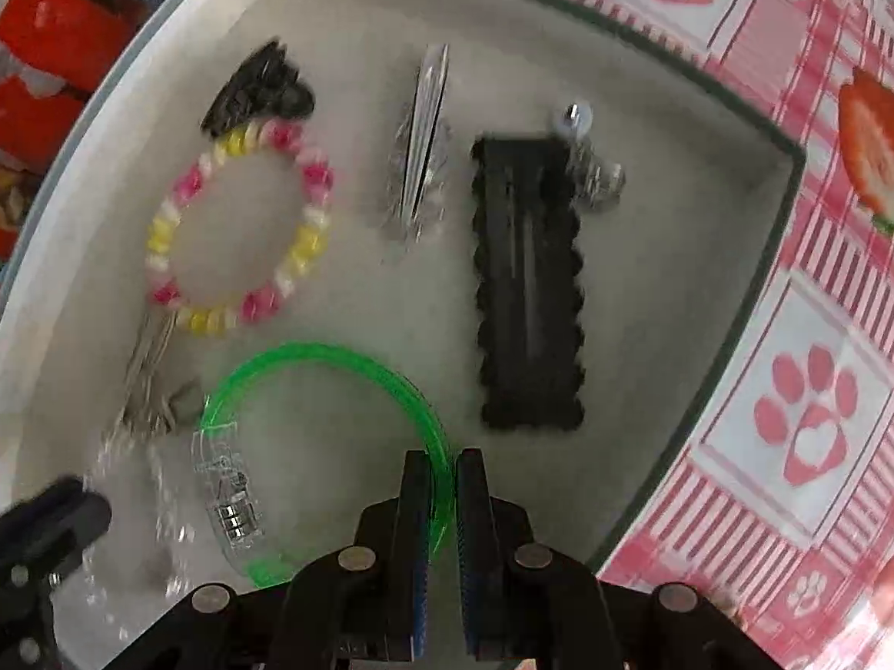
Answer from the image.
The real-world width of the black scalloped clip at pixel (528, 283) is close to 0.027 m.
Comparing the silver clip at pixel (425, 130) with the white tray, the object at greater depth is the white tray.
The camera sees the black scalloped clip at pixel (528, 283) at a depth of 0.122 m.
In camera coordinates, the strawberry tablecloth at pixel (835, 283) has a depth of 0.117 m.
The direct distance between the silver clip at pixel (425, 130) and the strawberry tablecloth works out to 0.144 m.
